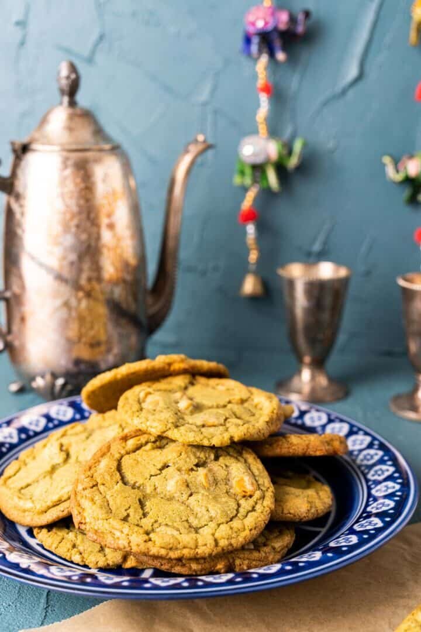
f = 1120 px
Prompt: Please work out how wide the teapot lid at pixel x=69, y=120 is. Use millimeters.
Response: Around 50 millimeters.

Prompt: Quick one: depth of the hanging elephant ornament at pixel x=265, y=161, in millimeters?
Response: Around 704 millimeters.

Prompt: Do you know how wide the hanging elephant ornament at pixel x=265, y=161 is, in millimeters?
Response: Around 50 millimeters.

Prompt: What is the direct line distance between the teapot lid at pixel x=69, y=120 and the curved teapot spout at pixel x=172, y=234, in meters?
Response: Around 0.094 meters.

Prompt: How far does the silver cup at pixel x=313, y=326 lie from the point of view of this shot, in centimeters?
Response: Around 67.5 centimeters.

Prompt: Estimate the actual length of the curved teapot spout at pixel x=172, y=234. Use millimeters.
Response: Around 123 millimeters.

